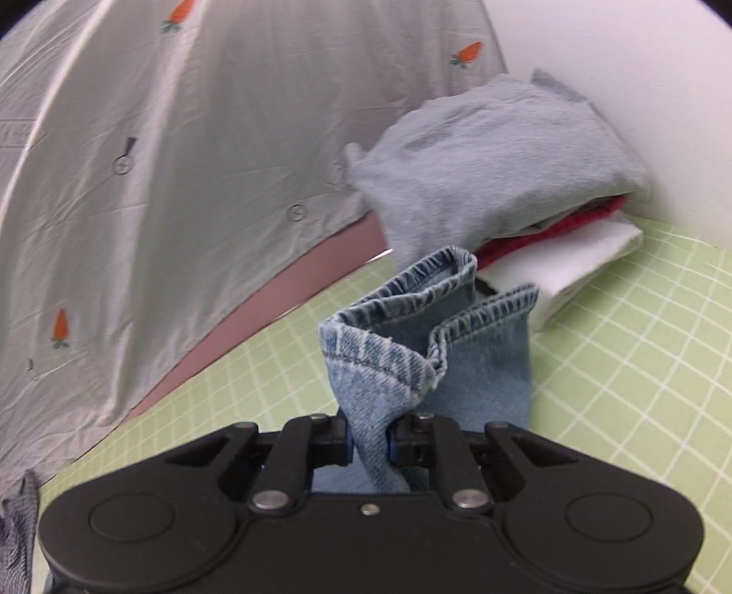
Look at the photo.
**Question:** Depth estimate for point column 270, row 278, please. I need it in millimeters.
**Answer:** 522 millimeters

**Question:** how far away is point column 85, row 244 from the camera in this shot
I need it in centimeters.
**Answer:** 34.5 centimeters

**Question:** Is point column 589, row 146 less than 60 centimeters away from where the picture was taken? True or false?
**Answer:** true

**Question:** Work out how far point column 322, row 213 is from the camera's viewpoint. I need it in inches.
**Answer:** 20.8 inches

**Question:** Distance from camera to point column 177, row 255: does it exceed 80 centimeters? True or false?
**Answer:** false

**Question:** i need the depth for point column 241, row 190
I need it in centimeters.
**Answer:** 45.6 centimeters

